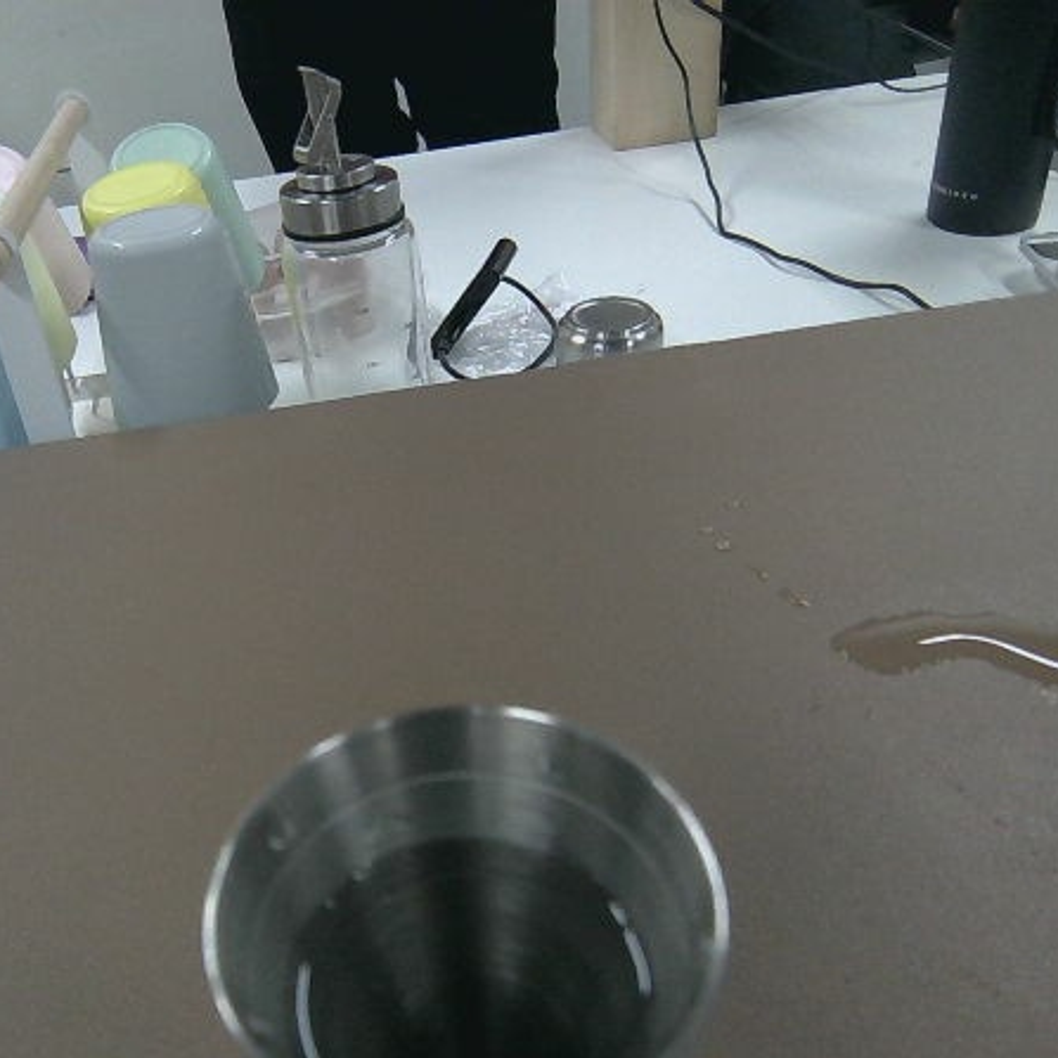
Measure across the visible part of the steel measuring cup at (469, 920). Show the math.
Real size ≈ 4.9 cm
Edges: (202, 920), (730, 920)
Apparent size = 730 - 202 = 528 px
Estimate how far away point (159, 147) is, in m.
0.554
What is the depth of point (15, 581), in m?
0.358
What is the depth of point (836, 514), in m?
0.335
